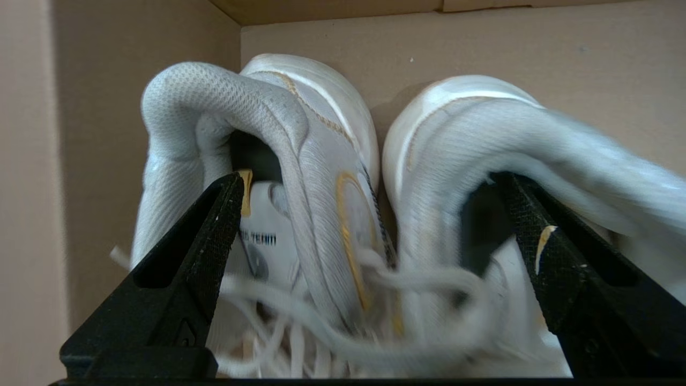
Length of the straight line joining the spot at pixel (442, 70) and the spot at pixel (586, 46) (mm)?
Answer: 75 millimetres
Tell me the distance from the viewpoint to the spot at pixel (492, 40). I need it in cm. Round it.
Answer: 19 centimetres
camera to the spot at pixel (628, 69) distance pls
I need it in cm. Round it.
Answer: 18 centimetres
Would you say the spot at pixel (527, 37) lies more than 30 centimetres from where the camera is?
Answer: no
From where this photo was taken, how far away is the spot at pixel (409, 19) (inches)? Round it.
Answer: 8 inches
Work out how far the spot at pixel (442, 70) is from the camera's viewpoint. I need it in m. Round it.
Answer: 0.20 metres
